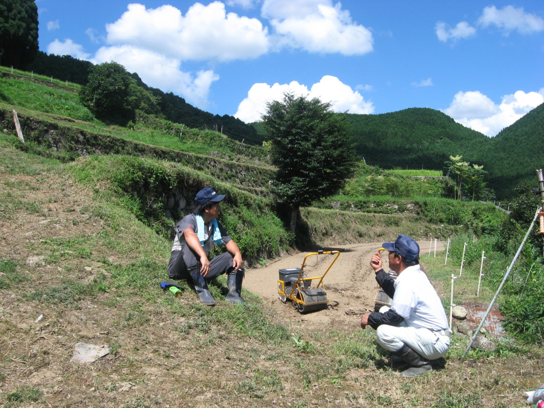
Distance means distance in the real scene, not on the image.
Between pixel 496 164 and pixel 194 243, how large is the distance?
61755 mm

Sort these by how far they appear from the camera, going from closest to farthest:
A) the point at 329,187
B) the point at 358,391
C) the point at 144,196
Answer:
the point at 358,391 → the point at 144,196 → the point at 329,187

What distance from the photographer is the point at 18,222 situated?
5.73 m

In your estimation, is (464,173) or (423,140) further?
(423,140)

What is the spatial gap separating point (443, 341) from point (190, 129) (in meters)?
26.6

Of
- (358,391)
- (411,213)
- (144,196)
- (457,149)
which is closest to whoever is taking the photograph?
(358,391)

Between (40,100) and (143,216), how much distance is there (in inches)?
687

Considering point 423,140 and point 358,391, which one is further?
point 423,140

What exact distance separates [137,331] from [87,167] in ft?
19.2

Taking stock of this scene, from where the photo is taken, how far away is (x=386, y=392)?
11.1 ft

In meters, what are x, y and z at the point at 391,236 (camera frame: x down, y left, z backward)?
(2.42, -8.77, -27.12)

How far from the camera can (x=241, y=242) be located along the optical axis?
12.3 meters

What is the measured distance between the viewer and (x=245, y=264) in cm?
1248

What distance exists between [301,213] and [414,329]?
56.0ft

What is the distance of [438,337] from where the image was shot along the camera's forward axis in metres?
3.58

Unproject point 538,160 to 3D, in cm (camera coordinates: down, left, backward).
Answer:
(-583, -3606, -4984)

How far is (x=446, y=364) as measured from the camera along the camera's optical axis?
155 inches

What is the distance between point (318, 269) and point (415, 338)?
8.92 meters

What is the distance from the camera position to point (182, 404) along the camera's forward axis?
2.93 meters

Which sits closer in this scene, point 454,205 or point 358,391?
point 358,391

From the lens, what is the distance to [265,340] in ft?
14.4

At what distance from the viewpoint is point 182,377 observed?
3.32 meters

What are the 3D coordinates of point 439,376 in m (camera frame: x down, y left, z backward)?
(1.69, -1.64, -3.61)
